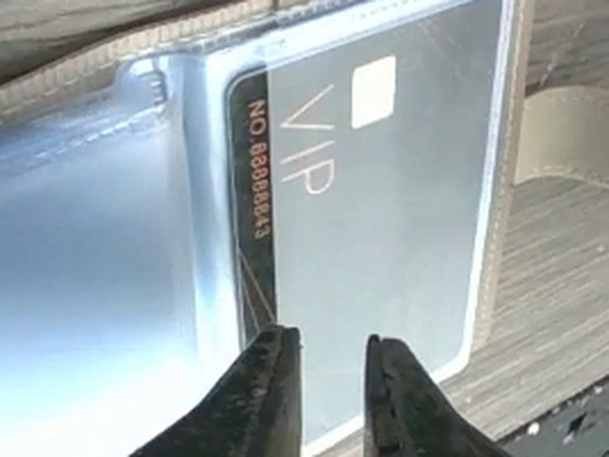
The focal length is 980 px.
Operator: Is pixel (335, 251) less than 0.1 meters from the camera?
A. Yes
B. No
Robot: B
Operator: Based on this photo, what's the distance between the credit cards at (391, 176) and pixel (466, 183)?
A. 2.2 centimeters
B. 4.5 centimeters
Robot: A
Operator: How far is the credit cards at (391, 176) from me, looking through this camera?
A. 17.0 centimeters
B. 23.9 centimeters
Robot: A
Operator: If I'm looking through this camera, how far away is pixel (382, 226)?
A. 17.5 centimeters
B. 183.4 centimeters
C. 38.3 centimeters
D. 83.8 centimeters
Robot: A
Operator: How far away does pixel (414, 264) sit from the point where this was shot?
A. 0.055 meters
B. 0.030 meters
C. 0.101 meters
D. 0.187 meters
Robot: D
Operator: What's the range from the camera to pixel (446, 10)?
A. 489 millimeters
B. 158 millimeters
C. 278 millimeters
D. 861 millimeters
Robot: B
